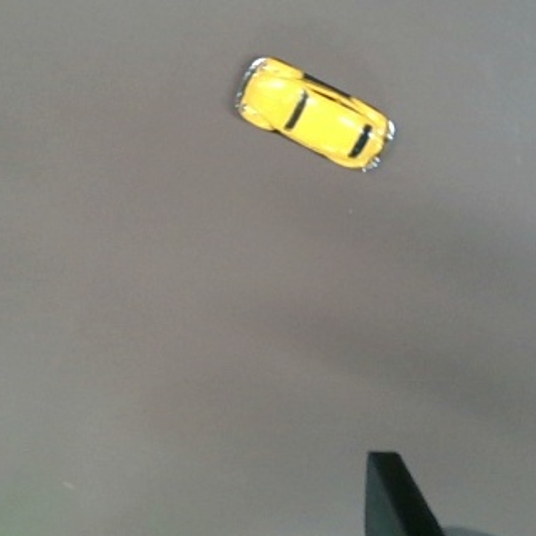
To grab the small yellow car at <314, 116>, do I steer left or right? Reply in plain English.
Relative to the gripper, the small yellow car at <314, 116> is on the right.

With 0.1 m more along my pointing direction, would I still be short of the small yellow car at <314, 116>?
yes

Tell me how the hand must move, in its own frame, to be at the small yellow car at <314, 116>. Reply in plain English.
In the end effector's own frame, reaching the small yellow car at <314, 116> takes a move of 0.075 m to the right, 0.104 m up and 0.289 m forward.

